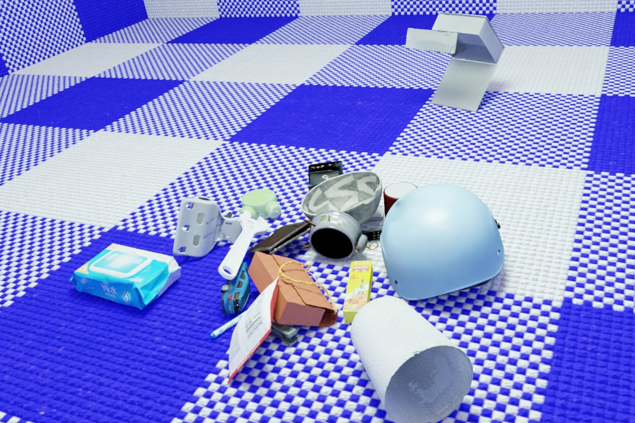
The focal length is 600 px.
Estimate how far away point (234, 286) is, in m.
1.079
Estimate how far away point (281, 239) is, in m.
1.196
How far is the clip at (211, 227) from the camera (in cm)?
124.6
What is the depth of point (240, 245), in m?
1.150
